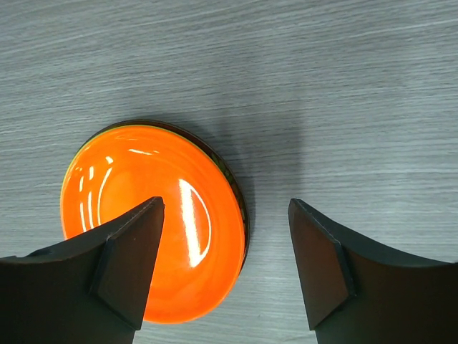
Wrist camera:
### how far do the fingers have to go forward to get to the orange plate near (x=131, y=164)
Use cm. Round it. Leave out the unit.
6

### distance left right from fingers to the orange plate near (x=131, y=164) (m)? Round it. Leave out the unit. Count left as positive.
0.07

